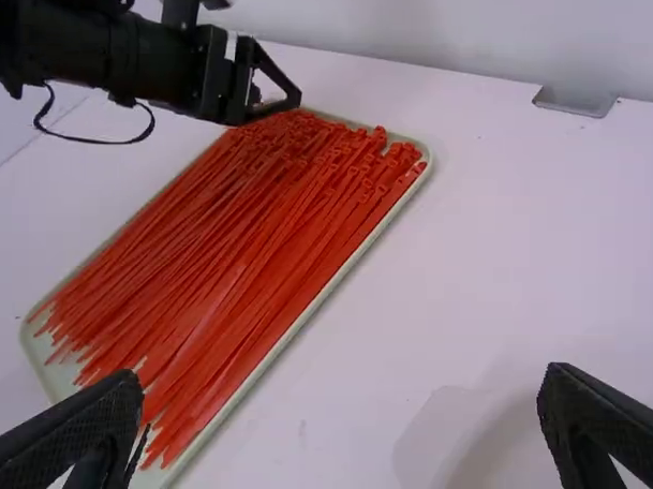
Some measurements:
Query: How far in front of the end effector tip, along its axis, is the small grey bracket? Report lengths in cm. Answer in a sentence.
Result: In the pointing direction, the distance still to close between the jaws and the small grey bracket is 32.7 cm.
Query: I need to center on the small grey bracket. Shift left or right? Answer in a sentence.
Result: The side of the gripper that the small grey bracket is on is the right.
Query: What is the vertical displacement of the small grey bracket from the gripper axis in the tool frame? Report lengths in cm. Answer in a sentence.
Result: The gripper's vertical error to the small grey bracket, expressed in its own frame, is 1.6 cm up.
